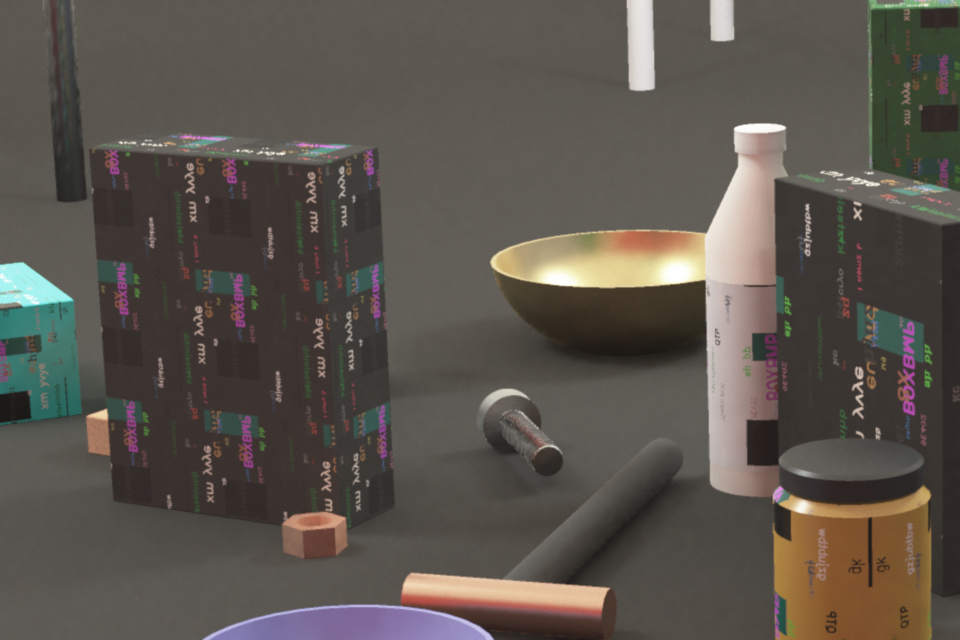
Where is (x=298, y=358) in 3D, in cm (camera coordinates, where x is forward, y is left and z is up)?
(173.8, 10.5, -2.2)

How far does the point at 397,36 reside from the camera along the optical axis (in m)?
3.815

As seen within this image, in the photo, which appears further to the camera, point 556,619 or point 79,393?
point 79,393

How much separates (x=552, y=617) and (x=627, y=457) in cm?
34.8

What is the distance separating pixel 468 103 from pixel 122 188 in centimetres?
151.5

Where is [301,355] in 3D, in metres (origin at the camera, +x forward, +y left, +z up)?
(1.736, 0.103, -0.020)

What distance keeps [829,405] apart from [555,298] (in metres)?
0.448

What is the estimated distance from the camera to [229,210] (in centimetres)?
174.0

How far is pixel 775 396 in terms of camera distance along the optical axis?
5.830ft

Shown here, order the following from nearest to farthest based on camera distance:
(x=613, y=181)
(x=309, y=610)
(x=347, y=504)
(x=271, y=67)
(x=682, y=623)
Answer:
1. (x=309, y=610)
2. (x=682, y=623)
3. (x=347, y=504)
4. (x=613, y=181)
5. (x=271, y=67)

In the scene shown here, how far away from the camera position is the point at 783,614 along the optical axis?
1.510 m

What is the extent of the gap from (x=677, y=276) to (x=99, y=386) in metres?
0.441

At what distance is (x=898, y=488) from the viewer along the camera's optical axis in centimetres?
147.8

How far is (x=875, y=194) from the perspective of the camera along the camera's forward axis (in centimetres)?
163.6

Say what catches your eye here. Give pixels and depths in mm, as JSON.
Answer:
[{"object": "box", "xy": [244, 326], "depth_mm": 1753}, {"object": "bolt", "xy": [518, 430], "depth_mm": 1858}]

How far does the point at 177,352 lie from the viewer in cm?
178.3

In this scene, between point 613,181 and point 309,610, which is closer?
point 309,610

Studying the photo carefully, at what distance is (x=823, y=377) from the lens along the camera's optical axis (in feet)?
5.500
